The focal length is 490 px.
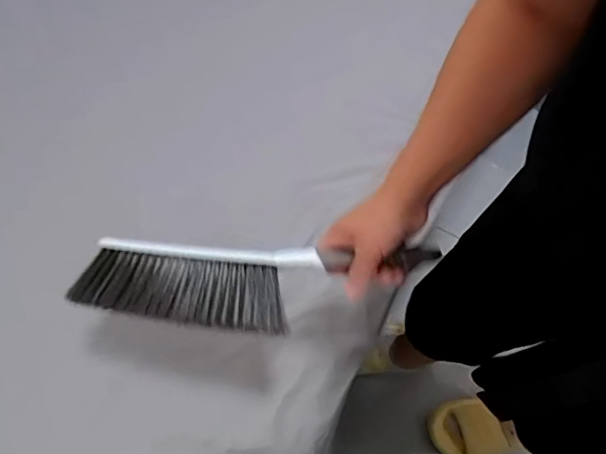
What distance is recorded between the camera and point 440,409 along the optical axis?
3.387 ft

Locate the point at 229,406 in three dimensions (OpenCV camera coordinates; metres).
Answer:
(-0.087, 0.212, 0.582)

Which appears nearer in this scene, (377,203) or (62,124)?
(377,203)

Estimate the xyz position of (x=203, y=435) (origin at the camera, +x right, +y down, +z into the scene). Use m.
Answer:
(-0.113, 0.237, 0.560)

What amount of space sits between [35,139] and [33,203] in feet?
0.327

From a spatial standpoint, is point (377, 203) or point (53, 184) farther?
point (53, 184)

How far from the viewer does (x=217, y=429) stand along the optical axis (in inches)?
22.27

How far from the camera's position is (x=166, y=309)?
500 millimetres

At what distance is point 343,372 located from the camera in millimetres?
603

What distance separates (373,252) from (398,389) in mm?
679

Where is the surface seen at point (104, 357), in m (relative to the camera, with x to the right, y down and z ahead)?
(-0.240, 0.157, 0.593)

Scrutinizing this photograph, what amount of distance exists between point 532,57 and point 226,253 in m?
0.318

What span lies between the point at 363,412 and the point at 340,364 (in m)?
0.468

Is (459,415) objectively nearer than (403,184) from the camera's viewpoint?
No

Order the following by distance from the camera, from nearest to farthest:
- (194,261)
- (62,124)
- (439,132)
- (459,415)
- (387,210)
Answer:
1. (439,132)
2. (387,210)
3. (194,261)
4. (62,124)
5. (459,415)

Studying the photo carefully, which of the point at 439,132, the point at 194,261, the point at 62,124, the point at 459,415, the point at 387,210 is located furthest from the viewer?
the point at 459,415

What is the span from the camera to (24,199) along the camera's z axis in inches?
24.70

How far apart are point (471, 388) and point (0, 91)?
980 mm

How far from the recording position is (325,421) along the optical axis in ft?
1.898

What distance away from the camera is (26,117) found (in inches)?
21.68

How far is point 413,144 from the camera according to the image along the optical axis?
40.9cm

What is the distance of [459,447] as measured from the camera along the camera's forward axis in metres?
0.983

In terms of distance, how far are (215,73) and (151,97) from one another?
0.098 metres
